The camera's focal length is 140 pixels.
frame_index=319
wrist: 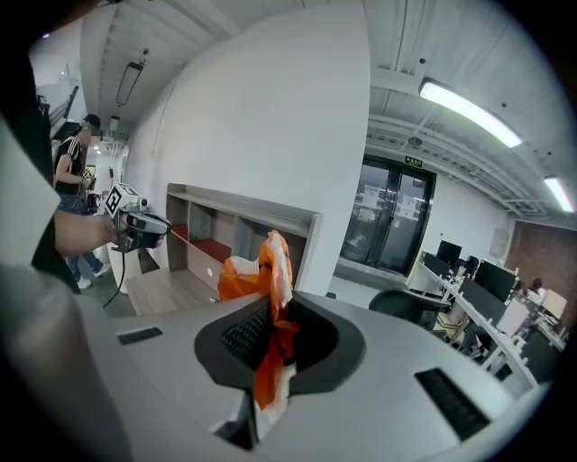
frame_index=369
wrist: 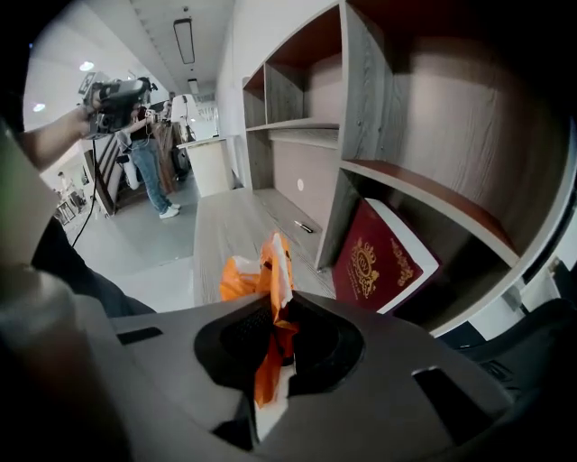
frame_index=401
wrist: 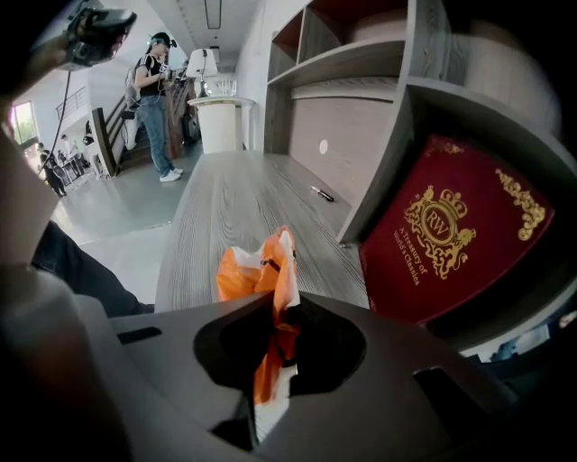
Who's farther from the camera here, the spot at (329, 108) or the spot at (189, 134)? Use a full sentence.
Of the spot at (329, 108) and the spot at (189, 134), the more distant from the viewpoint is the spot at (189, 134).
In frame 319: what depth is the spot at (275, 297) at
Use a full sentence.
The estimated depth of the spot at (275, 297) from the camera is 0.090 metres.
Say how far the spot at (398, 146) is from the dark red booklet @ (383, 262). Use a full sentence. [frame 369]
The dark red booklet @ (383, 262) lies at a distance from the spot at (398, 146) of about 0.223 metres.
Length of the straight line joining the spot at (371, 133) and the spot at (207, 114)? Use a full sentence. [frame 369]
A string stretched from the spot at (371, 133) to the spot at (207, 114) would measure 5.974 metres.
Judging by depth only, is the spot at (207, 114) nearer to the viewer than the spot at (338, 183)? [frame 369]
No.
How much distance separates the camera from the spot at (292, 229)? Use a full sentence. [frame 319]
From the lens, the spot at (292, 229) is about 0.371 metres away.
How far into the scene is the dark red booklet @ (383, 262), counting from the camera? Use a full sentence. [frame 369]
Relative to the camera, the dark red booklet @ (383, 262) sits at a depth of 0.146 metres.
